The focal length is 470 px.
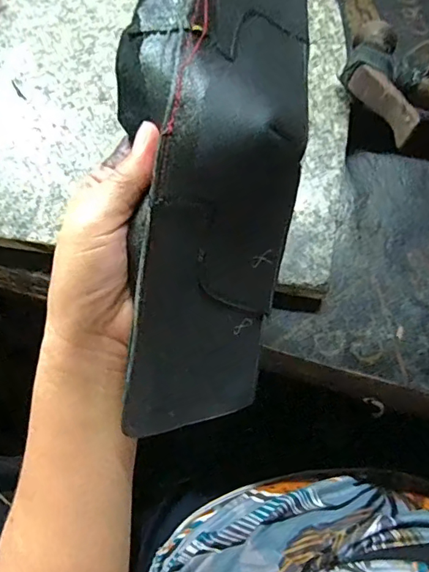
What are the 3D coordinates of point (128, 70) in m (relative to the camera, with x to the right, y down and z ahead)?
(-0.041, -0.099, 0.229)

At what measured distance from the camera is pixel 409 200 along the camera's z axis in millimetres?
350

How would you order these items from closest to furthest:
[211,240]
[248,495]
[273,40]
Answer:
1. [211,240]
2. [273,40]
3. [248,495]

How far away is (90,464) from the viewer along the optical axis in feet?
0.809

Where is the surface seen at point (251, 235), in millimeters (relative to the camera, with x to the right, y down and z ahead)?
(19, -25, 255)

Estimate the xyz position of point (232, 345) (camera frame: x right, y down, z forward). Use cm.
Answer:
(0.9, 3.4, 26.3)

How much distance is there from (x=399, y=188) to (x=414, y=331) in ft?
0.340

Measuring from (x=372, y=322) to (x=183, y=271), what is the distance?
0.148 metres

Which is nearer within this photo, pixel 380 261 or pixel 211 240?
pixel 211 240

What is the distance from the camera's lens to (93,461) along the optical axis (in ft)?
0.810

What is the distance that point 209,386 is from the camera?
258 mm

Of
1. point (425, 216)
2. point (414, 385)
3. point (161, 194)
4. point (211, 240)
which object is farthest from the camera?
point (425, 216)

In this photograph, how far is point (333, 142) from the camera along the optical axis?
34.1 centimetres

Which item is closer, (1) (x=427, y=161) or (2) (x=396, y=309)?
(2) (x=396, y=309)

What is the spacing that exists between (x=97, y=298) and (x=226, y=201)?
79mm

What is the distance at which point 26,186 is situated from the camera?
321mm

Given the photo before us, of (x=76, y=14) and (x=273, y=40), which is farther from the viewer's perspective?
(x=76, y=14)

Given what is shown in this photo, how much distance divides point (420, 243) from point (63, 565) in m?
0.305

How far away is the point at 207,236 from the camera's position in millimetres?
237

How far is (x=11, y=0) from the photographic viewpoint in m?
0.368

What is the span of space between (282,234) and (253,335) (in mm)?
58

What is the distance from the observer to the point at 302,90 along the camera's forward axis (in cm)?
27.5
